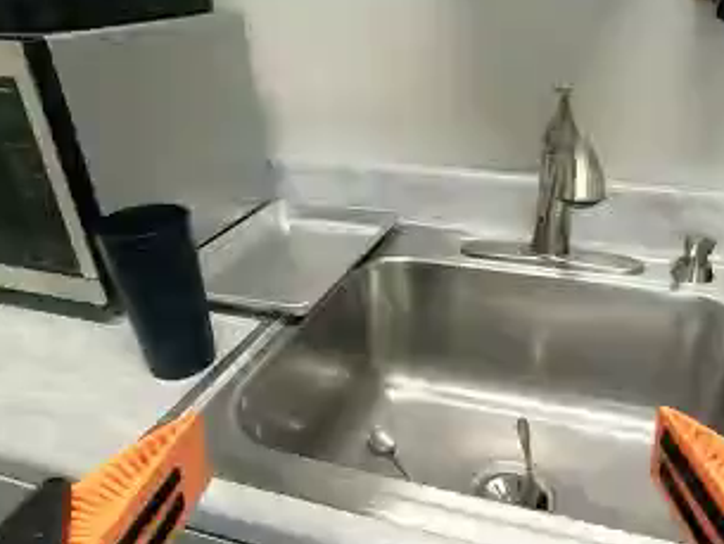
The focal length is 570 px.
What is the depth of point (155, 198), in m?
0.704
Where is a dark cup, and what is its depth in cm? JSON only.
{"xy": [148, 238], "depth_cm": 51.4}
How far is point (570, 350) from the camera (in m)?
0.825
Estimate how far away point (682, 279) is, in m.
0.759
